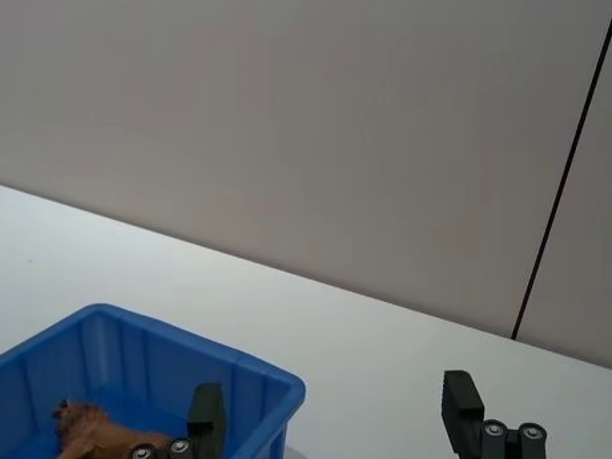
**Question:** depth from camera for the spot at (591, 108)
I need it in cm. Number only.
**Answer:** 43.7

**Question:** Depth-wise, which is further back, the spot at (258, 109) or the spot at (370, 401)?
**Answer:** spot at (258, 109)

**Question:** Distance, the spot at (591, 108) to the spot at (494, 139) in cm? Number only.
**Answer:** 8.1

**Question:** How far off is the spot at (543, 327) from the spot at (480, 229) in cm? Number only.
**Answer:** 11.9

